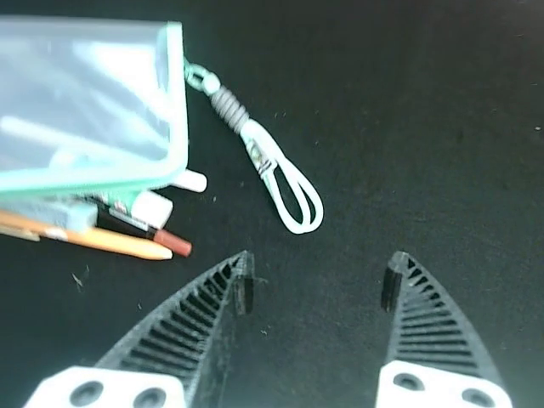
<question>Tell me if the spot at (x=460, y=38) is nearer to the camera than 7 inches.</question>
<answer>Nope</answer>
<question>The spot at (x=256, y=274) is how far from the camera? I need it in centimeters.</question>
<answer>28.8 centimeters</answer>
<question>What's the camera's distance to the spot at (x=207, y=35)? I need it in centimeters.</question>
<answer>32.2 centimeters</answer>
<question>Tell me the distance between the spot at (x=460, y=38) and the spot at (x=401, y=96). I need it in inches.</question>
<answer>4.0 inches</answer>
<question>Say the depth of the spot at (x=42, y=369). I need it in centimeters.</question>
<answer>24.5 centimeters</answer>
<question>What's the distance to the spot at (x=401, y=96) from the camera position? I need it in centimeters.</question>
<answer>35.3 centimeters</answer>
